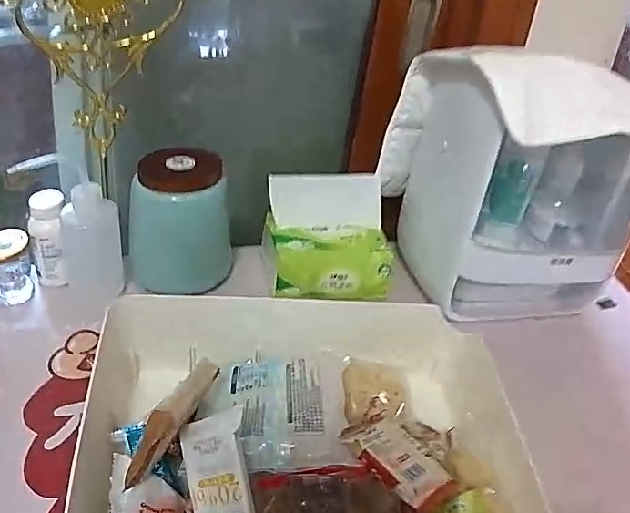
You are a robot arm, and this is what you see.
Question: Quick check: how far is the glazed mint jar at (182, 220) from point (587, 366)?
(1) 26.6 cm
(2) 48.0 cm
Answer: (2) 48.0 cm

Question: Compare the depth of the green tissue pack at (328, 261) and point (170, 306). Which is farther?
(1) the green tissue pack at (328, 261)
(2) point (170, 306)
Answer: (1) the green tissue pack at (328, 261)

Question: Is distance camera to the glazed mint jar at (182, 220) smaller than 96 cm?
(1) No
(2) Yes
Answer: (2) Yes

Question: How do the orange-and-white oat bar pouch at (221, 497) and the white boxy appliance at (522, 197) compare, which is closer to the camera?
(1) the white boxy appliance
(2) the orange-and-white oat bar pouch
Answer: (2) the orange-and-white oat bar pouch

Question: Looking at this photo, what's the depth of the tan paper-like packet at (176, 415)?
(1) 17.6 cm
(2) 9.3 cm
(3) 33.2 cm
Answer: (3) 33.2 cm

